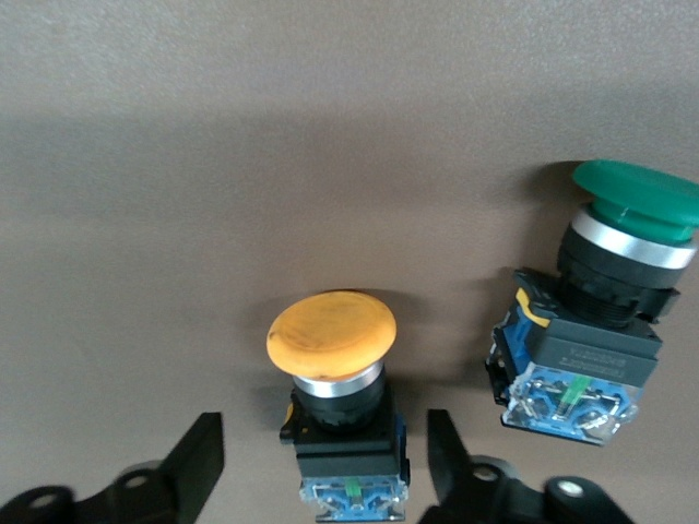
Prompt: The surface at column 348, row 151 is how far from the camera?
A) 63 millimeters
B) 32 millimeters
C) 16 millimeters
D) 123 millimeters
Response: D

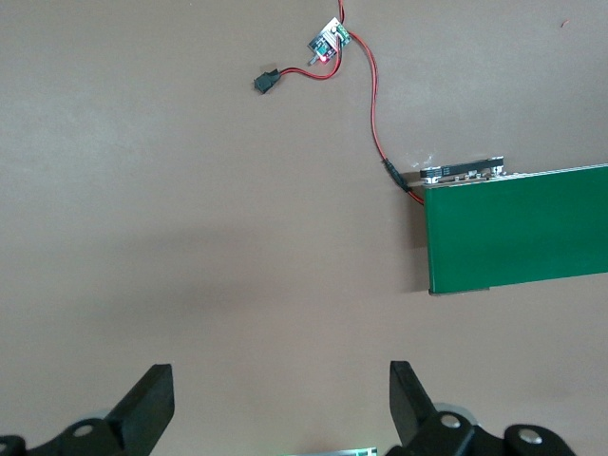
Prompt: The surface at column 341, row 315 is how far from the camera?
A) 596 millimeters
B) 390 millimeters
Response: A

